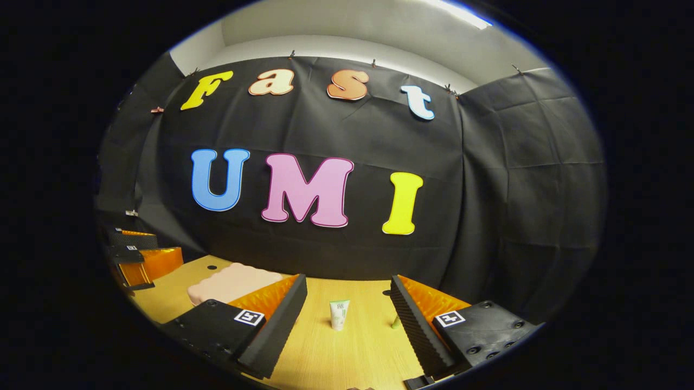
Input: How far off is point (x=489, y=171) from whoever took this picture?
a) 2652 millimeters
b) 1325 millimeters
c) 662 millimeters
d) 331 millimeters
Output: c) 662 millimeters
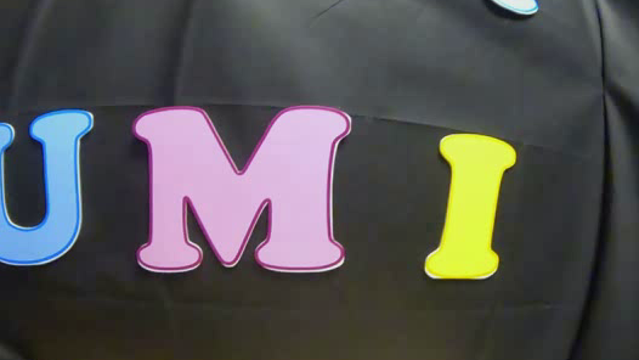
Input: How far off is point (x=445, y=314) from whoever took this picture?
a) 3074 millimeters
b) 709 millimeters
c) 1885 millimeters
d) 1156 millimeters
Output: b) 709 millimeters
